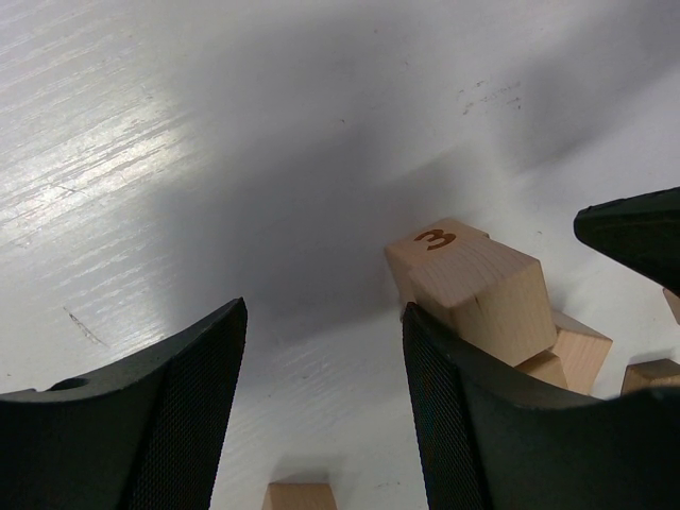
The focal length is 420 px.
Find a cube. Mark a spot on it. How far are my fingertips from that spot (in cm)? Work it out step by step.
Where the fingertips would meet: pixel (321, 307), depth ~ 14.9 cm
Cube: pixel (482, 287), depth ~ 11.4 cm
Forward = object depth - fingertip depth = 11.4 - 14.9 = -3.5 cm
Right of the fingertips ~ 4.6 cm
Down from the fingertips ~ -1.0 cm
Total distance = sqrt(forward**2 + right**2 + down**2) = sqrt((-3.5)**2 + 4.6**2 + (-1.0)**2) = 5.9 cm
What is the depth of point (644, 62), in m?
0.173
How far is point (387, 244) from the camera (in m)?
0.167
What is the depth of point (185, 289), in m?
0.152
